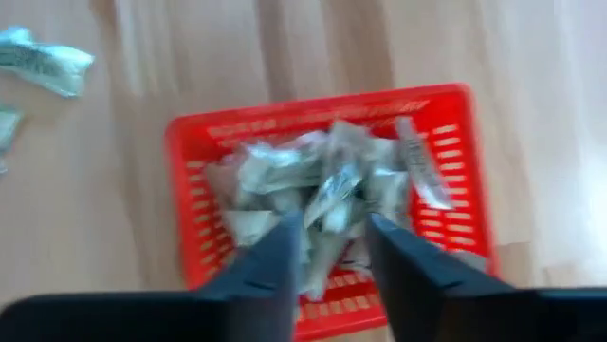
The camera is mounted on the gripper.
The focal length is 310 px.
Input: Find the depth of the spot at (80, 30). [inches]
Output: ~7.5 inches
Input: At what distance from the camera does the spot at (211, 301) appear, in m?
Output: ~0.035 meters
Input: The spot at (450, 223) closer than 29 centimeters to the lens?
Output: Yep
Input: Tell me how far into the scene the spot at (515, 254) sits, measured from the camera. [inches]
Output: ~8.6 inches
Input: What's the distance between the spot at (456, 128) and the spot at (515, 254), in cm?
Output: ~12.1 centimeters
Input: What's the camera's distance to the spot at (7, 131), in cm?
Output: ~18.1 centimeters
